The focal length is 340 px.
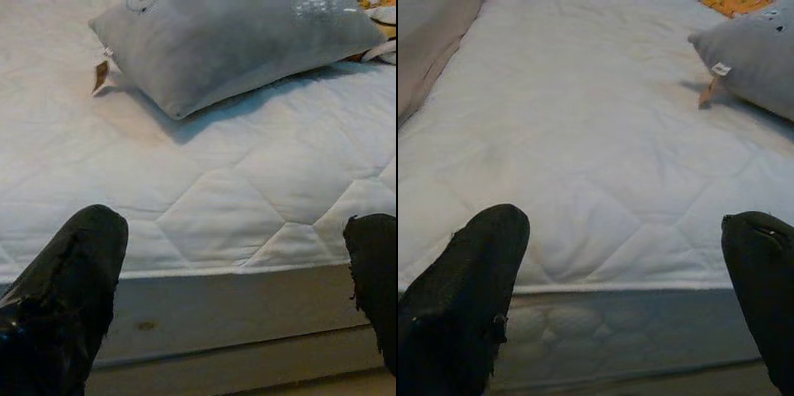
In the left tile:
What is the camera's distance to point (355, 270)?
0.094 m

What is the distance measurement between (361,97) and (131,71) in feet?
1.127

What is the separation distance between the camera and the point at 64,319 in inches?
2.48

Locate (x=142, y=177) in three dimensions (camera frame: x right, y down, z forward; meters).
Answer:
(-0.064, -0.023, 0.387)

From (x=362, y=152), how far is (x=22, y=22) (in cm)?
84.4

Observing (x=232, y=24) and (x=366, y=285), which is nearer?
(x=366, y=285)

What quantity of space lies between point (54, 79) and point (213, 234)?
1.306 feet

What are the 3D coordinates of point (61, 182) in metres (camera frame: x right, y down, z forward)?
(-0.153, -0.017, 0.382)

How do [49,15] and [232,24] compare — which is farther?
[49,15]

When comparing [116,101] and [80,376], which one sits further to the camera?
[116,101]

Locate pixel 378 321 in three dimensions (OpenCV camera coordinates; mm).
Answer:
(44, 30, 81)

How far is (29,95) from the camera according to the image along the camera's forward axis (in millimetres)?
518

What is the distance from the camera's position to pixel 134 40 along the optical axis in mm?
428

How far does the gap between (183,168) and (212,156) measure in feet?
0.130

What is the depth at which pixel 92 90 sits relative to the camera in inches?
20.68

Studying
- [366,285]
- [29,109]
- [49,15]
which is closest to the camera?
[366,285]

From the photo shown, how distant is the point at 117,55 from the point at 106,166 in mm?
172

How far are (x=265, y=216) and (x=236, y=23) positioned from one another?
245mm

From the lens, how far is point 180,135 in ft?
1.405

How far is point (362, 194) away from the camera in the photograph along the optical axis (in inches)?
15.26

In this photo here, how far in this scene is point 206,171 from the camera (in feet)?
1.287

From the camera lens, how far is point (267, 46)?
1.438ft

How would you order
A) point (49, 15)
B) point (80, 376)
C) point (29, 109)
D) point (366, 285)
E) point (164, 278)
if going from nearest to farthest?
point (80, 376), point (366, 285), point (164, 278), point (29, 109), point (49, 15)
